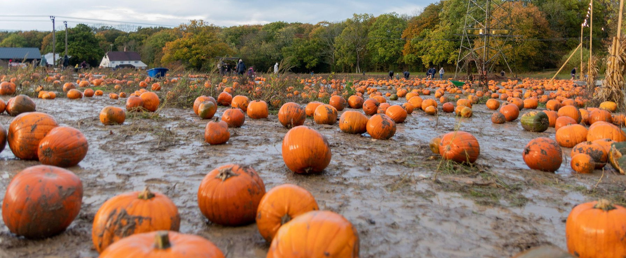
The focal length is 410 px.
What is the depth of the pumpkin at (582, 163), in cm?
497.7
